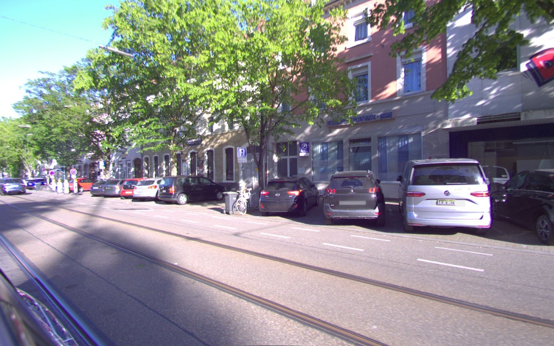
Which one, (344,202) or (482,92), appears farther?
(482,92)

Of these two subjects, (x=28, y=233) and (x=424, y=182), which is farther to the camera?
(x=28, y=233)

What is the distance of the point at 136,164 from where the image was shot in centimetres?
3329

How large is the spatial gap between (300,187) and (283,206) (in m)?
1.00

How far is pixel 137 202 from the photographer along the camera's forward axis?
1848 cm

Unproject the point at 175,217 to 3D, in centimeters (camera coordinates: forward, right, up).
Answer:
(1087, -367, -167)

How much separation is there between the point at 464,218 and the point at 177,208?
483 inches

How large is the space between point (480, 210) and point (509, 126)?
6874 millimetres

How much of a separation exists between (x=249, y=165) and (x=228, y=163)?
240 centimetres

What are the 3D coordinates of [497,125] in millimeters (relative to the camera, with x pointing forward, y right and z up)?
(11425, 8926, 1810)

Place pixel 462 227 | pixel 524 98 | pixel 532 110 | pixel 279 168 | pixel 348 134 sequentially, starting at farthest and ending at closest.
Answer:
pixel 279 168
pixel 348 134
pixel 524 98
pixel 532 110
pixel 462 227

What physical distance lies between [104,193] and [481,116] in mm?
23793

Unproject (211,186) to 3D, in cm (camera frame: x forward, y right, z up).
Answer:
(1812, -389, -86)

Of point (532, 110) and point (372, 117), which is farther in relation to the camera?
point (372, 117)

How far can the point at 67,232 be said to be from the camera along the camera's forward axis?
307 inches

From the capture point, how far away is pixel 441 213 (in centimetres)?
682

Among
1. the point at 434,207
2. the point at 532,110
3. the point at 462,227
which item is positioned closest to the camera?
the point at 434,207

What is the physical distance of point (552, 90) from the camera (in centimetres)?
1035

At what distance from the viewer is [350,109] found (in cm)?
1355

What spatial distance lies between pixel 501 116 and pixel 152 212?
14088mm

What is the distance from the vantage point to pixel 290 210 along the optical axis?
1046 centimetres

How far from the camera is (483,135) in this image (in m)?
11.7

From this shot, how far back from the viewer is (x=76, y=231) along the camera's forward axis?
7.94 metres
